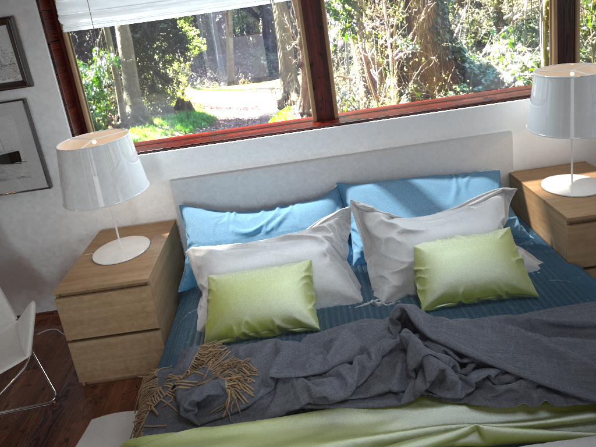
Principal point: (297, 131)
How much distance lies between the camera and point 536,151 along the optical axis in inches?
111

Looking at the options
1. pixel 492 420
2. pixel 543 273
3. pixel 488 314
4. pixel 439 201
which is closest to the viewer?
pixel 492 420

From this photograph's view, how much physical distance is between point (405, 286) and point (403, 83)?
114 centimetres

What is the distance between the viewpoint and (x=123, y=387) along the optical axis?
234 cm

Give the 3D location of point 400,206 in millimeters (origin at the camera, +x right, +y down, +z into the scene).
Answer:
(518, 380, 2575)

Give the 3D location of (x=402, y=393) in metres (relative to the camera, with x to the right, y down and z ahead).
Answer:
(0.33, 0.81, 1.58)

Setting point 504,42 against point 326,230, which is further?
point 504,42

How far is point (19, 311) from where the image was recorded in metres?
2.97

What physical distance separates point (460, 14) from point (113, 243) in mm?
2192

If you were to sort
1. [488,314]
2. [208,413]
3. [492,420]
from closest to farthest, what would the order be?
1. [492,420]
2. [208,413]
3. [488,314]

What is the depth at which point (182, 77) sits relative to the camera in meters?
2.78

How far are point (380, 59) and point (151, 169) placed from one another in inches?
54.6

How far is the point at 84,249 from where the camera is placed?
2.88 metres

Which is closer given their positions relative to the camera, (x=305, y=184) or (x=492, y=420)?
(x=492, y=420)

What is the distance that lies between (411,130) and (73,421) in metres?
2.09

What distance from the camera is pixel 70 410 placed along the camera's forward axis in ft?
7.37

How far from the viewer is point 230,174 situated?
108 inches

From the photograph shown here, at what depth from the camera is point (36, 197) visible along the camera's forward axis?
279 centimetres

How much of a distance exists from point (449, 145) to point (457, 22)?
0.67 m

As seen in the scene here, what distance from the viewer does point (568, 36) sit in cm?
279

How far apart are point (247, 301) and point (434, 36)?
1690 mm

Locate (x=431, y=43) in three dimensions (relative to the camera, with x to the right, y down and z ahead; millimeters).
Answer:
(731, -478, 2778)
